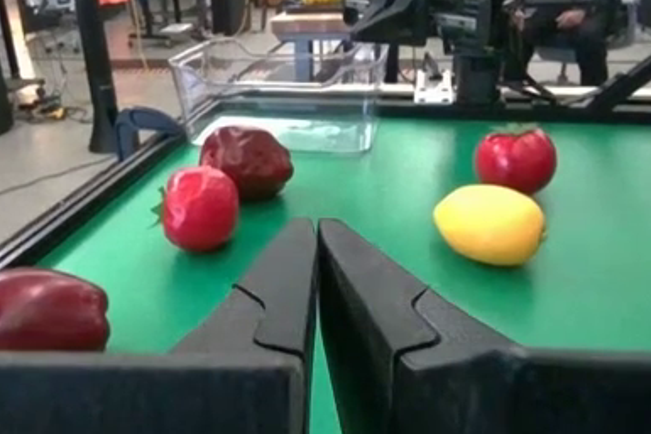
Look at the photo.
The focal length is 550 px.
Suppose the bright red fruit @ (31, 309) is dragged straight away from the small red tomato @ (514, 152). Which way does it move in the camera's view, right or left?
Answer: left
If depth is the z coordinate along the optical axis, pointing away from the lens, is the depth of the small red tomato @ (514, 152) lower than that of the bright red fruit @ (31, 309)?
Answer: no
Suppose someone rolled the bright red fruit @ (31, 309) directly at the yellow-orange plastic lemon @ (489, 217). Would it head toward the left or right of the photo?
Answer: right
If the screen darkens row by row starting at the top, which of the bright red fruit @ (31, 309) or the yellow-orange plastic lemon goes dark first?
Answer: the yellow-orange plastic lemon
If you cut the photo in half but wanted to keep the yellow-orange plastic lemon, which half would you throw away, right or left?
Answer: left
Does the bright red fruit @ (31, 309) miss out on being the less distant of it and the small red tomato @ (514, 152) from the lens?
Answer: no
